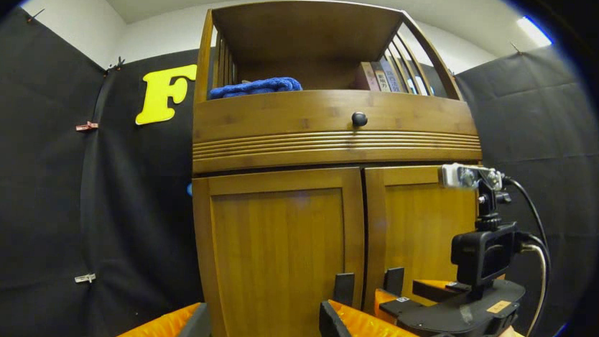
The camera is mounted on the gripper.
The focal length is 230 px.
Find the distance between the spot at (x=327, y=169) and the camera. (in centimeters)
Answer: About 37.3 centimeters
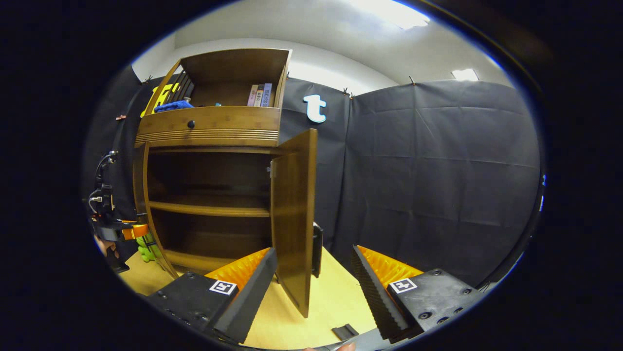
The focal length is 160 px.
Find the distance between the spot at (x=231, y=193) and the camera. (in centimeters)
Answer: About 77.1 centimeters
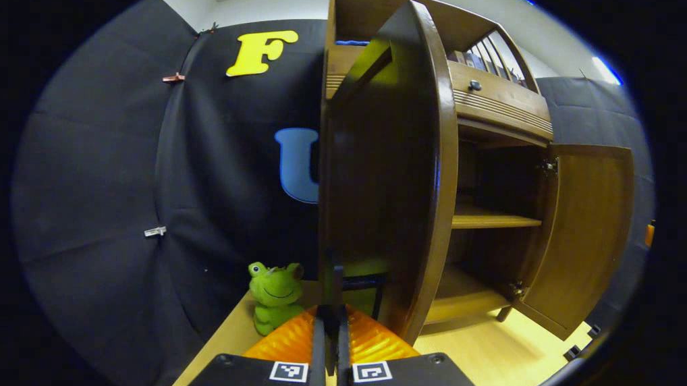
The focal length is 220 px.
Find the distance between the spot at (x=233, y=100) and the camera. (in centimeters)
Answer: About 71.0 centimeters
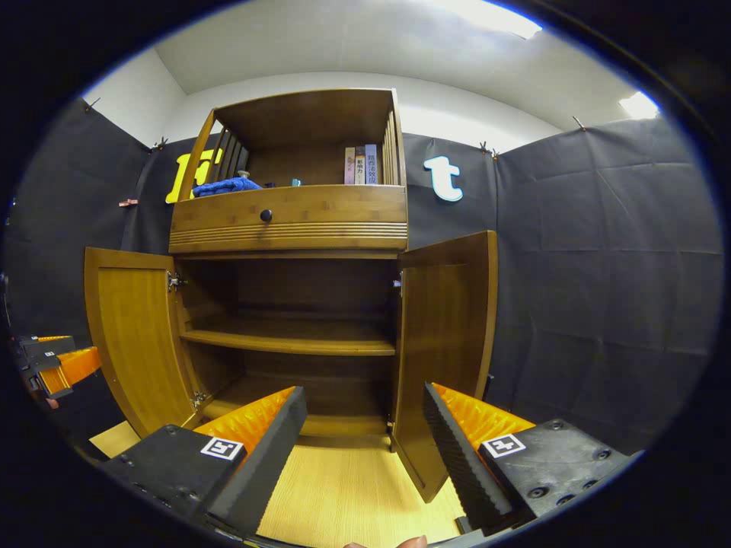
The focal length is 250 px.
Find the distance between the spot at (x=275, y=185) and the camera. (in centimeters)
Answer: About 84.5 centimeters
